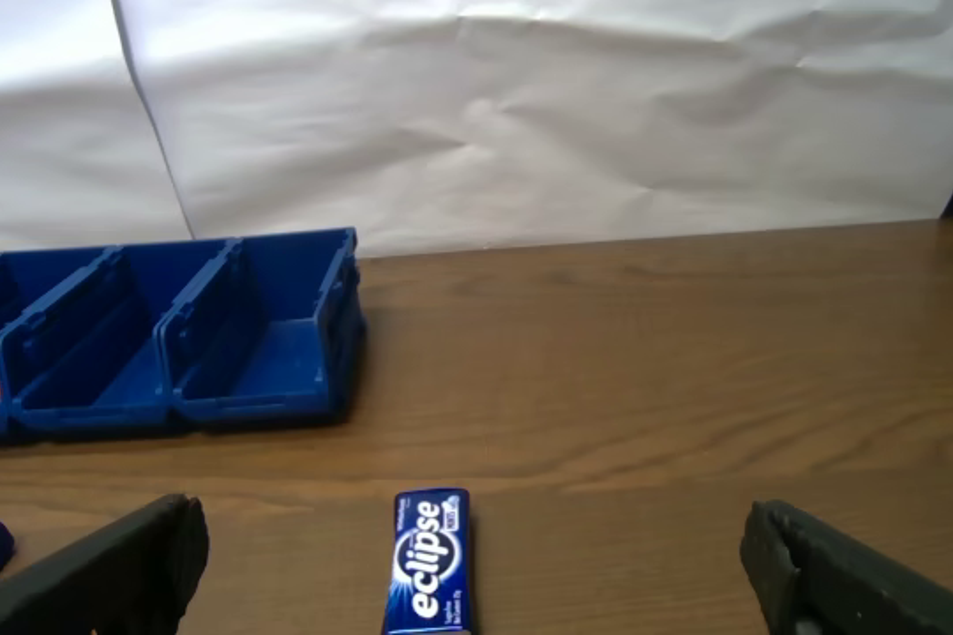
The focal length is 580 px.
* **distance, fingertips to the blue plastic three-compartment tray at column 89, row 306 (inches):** 17.1
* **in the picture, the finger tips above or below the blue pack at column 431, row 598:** above
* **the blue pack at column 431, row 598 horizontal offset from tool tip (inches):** left by 0.9
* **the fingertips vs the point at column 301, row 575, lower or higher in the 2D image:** higher
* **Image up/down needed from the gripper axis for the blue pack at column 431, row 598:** down
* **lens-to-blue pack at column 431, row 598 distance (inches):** 9.7
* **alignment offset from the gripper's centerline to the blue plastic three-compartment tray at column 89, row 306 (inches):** left by 11.5, down by 4.5
